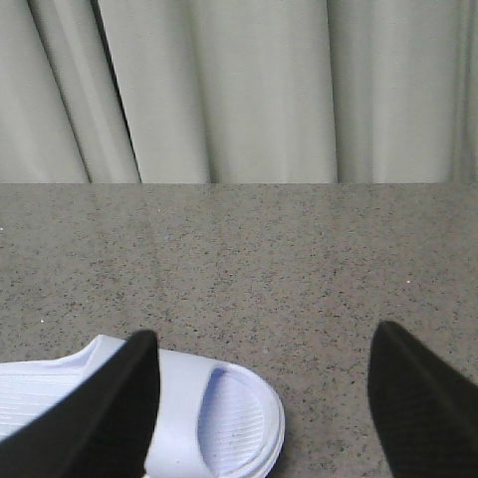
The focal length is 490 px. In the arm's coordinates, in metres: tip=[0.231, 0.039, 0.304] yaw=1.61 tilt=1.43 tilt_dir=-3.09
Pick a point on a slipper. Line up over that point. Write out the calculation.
Slipper: pixel (219, 428)
Where the gripper would land: below the picture
Offset right in the picture ≈ -0.044 m
Offset up in the picture ≈ 0.118 m
Picture right, in the arm's axes = (cos(yaw), sin(yaw)) = (cos(1.61), sin(1.61)) = (-0.039, 0.999)
Picture up, in the arm's axes = (-sin(yaw), cos(yaw)) = (-0.999, -0.039)
Move = offset right · picture right + offset up · picture up = -0.044 · (-0.039, 0.999) + 0.118 · (-0.999, -0.039) = (-0.116, -0.049) m
Target = tip + move = (0.231, 0.039) + (-0.116, -0.049) = (0.115, -0.010) m
Length of the move = √((-0.116)² + (-0.049)²) = 0.126 m
Lined up to begin with (within 0.02 m)? 0.126 ≥ 0.02, so no
